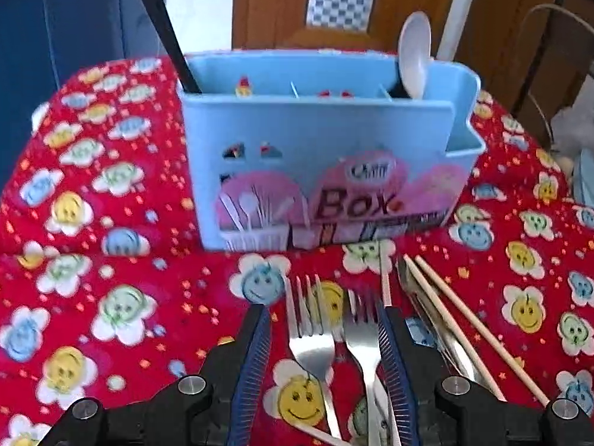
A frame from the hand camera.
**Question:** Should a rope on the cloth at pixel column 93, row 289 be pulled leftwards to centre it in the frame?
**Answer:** no

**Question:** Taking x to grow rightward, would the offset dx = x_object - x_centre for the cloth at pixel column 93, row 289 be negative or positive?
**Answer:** negative

